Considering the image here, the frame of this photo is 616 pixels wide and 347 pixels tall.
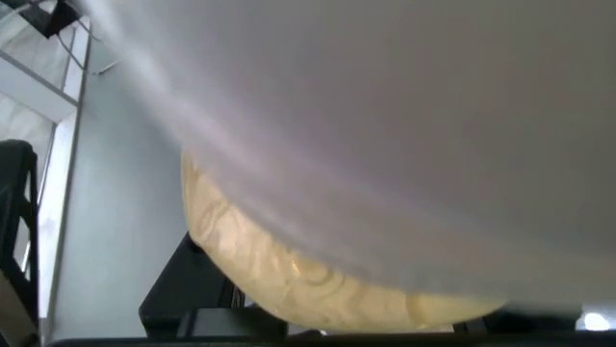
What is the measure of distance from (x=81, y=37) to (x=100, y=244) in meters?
2.123

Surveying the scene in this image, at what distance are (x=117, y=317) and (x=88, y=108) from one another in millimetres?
1579

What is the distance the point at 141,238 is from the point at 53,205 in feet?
2.364

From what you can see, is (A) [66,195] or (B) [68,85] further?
(B) [68,85]

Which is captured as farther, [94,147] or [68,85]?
[68,85]

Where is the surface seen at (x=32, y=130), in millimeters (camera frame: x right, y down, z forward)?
(-1917, -290, 2165)

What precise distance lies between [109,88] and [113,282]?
1.511m

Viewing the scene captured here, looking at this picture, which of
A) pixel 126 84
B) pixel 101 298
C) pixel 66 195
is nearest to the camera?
pixel 101 298

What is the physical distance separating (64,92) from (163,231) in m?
1.719

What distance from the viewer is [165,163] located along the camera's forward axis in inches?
61.90

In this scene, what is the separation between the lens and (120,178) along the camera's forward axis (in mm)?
1620

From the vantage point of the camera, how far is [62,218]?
159.3 cm

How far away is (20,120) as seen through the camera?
7.455 ft

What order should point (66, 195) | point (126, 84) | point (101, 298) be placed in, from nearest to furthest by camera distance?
point (101, 298) < point (66, 195) < point (126, 84)

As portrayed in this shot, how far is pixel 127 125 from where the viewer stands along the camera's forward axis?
1.864m

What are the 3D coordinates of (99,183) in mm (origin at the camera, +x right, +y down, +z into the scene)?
(-1102, 60, 1652)

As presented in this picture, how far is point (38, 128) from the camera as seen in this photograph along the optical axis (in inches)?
84.75

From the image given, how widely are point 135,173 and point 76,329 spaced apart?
71.7cm

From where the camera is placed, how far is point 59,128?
2078 mm

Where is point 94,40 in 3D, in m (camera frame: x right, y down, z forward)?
(-1.778, -1.105, 2.601)

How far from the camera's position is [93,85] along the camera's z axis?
2.300 meters

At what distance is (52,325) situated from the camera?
4.177 ft

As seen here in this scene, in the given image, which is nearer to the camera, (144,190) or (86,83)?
(144,190)
